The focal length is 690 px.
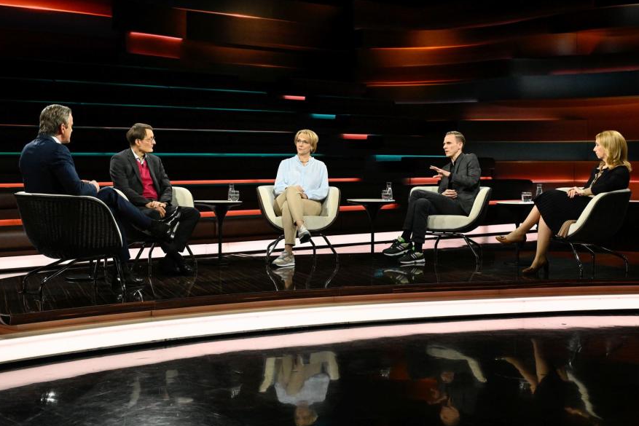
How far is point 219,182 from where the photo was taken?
24.2ft

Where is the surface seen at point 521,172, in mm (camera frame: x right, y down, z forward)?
(2762, -558, 9387)

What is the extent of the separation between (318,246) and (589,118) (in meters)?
4.62

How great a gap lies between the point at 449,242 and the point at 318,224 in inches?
99.0

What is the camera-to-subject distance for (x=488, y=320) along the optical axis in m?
4.16

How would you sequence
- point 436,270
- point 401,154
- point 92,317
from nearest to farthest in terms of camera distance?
1. point 92,317
2. point 436,270
3. point 401,154

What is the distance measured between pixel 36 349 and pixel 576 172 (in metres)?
7.70

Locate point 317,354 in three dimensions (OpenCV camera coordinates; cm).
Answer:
(-1, 69, 335)

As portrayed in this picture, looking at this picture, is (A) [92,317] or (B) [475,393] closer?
(B) [475,393]

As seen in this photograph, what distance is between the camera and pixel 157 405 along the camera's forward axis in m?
2.59

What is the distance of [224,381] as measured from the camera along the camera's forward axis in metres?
2.91

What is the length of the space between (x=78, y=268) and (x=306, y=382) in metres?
2.78

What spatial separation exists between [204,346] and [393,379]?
1.10 meters

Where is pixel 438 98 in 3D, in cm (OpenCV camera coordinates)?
(166, -160, 959)

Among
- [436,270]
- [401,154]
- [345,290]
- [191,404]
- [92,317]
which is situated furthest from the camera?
[401,154]

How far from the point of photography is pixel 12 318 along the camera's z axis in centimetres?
321

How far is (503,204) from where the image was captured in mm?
5591

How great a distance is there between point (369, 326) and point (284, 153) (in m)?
4.27

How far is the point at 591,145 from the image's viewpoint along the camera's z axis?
9018 mm

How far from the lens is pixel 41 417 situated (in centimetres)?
246

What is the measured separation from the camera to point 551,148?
30.3ft

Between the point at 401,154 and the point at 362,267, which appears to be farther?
the point at 401,154

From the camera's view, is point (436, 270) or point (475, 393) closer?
point (475, 393)
